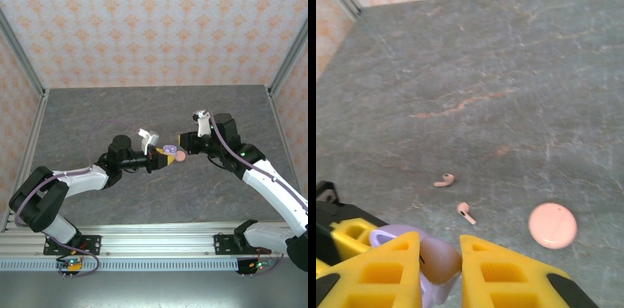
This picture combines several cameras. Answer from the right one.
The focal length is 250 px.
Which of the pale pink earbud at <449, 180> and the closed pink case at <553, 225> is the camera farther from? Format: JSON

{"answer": "pale pink earbud"}

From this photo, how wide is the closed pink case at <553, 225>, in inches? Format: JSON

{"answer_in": 2.0}

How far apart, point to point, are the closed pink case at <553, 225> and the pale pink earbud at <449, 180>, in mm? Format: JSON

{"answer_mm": 148}

